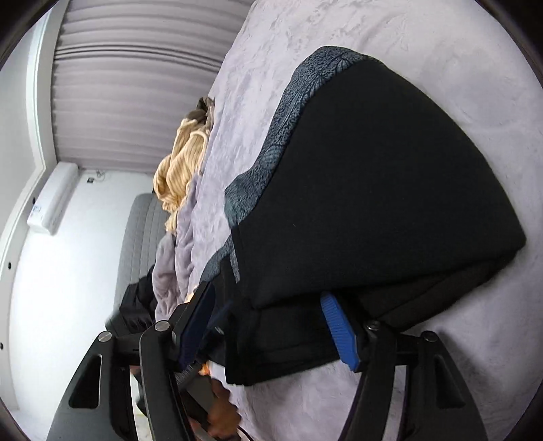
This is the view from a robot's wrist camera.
### Find the distance between the point at (358, 364) and the camera. Roughly is fine. Spell it out.
six centimetres

### If I'm looking through this camera, how far away is the point at (211, 65)? Roughly is fine. Spell it out.
one hundred thirty-three centimetres

### Which one is farther, camera-wise: the point at (176, 365) or the point at (135, 236)?
the point at (135, 236)

### Tell me how far into the scene the point at (121, 184) sits, measured from the camera. Roughly is fine. Spell it out.
two hundred centimetres

### how far is it the point at (176, 365) to the point at (211, 65)
Roughly is fine. Spell it out.
one hundred ninety-nine centimetres

### i need the depth for the point at (157, 204)
Roughly is fine. Spell it out.
one hundred eighty-two centimetres

### Where along the depth axis is the point at (136, 234), counting from the camera? Roughly is fine. Spell it out.
one hundred sixty-one centimetres

### Not the pixel distance, the real one: how far is the point at (121, 184) from the point at (135, 236)? Roughly is fine. Spell it out.
ninety-two centimetres

